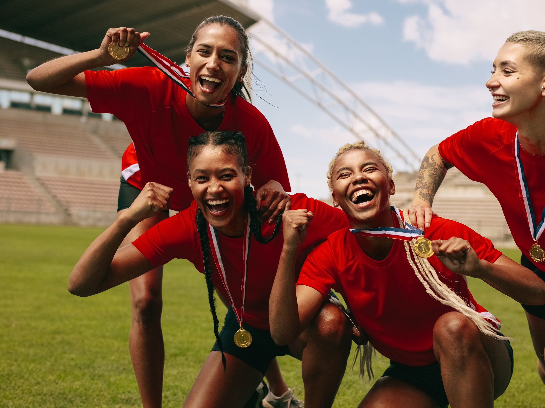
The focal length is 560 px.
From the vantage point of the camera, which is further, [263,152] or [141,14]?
[141,14]

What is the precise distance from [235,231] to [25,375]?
2261 mm

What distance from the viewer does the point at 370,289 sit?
2.80 metres

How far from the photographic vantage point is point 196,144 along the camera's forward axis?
2962mm

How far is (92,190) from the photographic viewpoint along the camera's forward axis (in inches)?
1358

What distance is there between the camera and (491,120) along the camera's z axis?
3275 mm

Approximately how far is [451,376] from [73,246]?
1614 cm

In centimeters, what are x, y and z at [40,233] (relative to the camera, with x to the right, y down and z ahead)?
(-907, 117, 2203)

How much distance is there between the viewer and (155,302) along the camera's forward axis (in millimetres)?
3523

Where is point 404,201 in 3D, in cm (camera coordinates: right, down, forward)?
(800, -17, 3337)

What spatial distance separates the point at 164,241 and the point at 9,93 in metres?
39.4

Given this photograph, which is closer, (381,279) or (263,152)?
(381,279)

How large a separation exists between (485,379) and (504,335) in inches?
16.1

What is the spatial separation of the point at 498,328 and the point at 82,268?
2150mm

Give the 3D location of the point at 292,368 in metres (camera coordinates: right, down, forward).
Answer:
(0.18, 1.43, 4.81)

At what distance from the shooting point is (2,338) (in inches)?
211

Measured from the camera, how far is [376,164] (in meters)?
2.77

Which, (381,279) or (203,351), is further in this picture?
(203,351)

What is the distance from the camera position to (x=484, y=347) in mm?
2581

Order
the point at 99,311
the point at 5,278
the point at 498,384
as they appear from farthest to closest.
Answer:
the point at 5,278 → the point at 99,311 → the point at 498,384

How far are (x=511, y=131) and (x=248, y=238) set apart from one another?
158cm

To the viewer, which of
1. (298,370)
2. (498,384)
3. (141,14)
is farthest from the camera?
(141,14)

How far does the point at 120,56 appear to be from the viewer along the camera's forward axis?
2740mm
